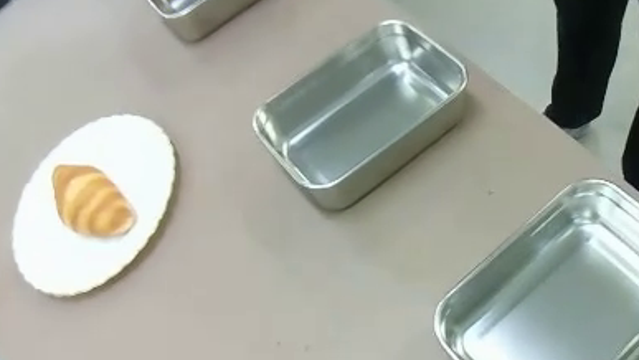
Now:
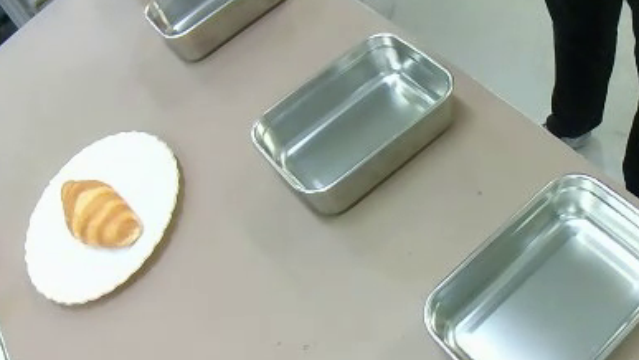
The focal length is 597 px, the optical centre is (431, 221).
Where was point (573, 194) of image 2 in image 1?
[590, 199]
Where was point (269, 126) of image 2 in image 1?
[272, 114]
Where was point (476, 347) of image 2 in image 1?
[485, 356]
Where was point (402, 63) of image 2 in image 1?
[411, 52]
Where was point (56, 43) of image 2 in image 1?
[49, 19]
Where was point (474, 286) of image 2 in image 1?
[486, 292]
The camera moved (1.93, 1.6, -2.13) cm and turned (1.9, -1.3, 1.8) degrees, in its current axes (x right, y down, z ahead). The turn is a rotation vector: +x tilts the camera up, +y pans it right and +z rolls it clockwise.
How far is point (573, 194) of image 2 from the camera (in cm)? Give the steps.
Match in image 1: (590, 199)
Lens distortion: small
With the camera's turn undone = (590, 199) rotated by (-1.9, 1.3, -1.8) degrees = (604, 214)
Shift in x = 604 - 573 = 31 px
Pixels from centre = 604 - 431 = 173 px
Depth = (focal length * move right - pixels from centre * move ahead) / shift = (597 * 1.93 - 173 * (-2.13)) / 31 = (1152.21 - (-368.49)) / 31 = 1520.7 / 31 = 49.1 cm
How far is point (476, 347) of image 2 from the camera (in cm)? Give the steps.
Match in image 1: (485, 356)
Lens distortion: small
With the camera's turn undone = (485, 356) rotated by (-1.9, 1.3, -1.8) degrees = (504, 375)
Shift in x = 504 - 476 = 28 px
Pixels from centre = 504 - 431 = 73 px
Depth = (focal length * move right - pixels from centre * move ahead) / shift = (597 * 1.93 - 73 * (-2.13)) / 28 = (1152.21 - (-155.49)) / 28 = 1307.7 / 28 = 46.7 cm
